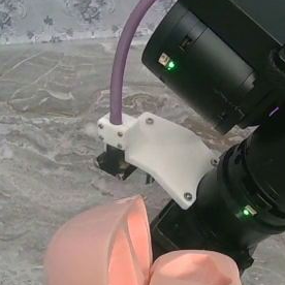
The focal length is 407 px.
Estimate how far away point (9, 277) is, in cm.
33.3
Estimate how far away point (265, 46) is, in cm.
17.4
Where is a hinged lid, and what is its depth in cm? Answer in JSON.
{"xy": [98, 266], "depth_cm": 6.9}
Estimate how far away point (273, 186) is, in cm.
20.9
